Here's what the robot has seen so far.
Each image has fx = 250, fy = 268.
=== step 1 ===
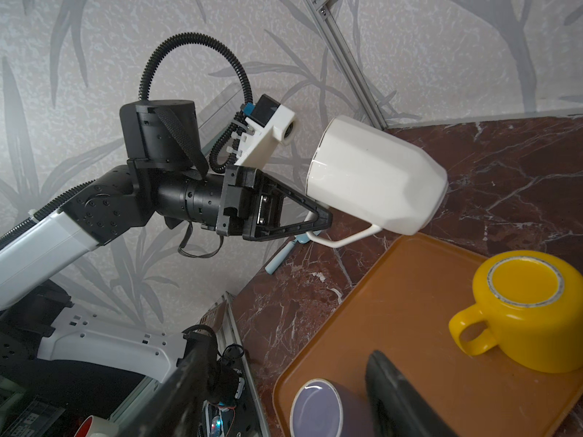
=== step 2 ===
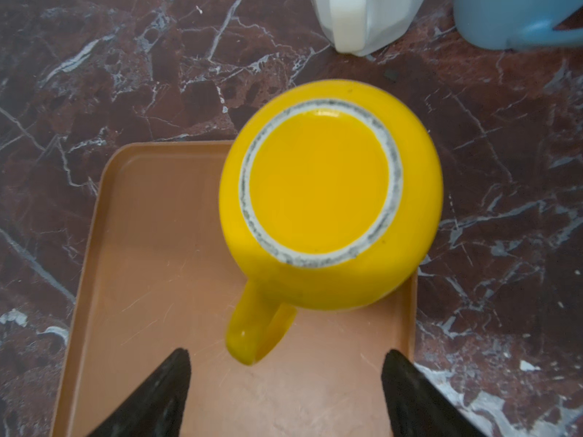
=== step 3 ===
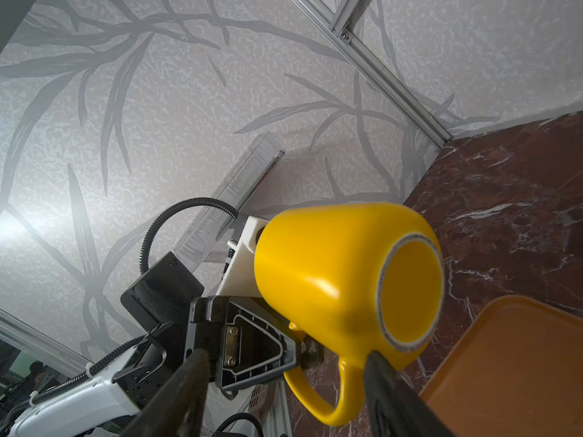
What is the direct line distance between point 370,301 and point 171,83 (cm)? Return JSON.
{"value_cm": 67.3}
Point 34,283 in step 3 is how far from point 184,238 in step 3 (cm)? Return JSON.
{"value_cm": 38.3}
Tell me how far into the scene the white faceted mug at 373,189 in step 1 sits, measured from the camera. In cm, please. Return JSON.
{"value_cm": 21.2}
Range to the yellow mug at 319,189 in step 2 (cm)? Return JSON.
{"value_cm": 7.8}
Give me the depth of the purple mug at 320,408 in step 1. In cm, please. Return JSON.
{"value_cm": 28.7}
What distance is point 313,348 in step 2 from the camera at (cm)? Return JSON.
{"value_cm": 16.5}
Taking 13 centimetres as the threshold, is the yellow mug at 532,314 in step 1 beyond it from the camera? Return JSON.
{"value": true}
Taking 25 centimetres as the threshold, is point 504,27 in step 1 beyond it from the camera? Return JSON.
{"value": true}
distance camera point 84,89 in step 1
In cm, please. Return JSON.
{"value_cm": 53.4}
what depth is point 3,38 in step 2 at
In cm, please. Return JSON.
{"value_cm": 33.8}
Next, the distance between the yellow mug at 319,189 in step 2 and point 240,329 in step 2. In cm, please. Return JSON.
{"value_cm": 5.9}
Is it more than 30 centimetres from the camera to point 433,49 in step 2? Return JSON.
{"value": false}
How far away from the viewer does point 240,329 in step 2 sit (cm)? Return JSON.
{"value_cm": 9.5}
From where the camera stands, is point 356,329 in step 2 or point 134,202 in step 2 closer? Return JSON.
{"value": "point 356,329 in step 2"}
